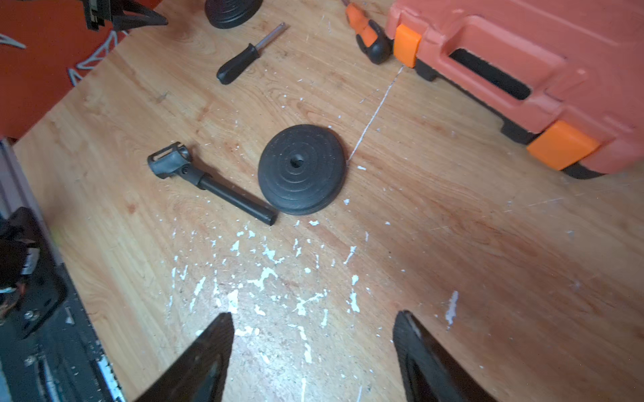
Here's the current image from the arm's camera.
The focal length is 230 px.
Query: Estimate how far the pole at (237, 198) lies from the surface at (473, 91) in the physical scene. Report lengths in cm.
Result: 28.9
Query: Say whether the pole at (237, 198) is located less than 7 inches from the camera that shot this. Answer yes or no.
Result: no
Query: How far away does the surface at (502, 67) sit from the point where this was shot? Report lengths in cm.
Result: 24.0
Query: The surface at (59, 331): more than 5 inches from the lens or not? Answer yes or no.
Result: yes
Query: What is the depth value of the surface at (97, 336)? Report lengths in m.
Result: 0.280
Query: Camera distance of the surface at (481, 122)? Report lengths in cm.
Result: 26.2
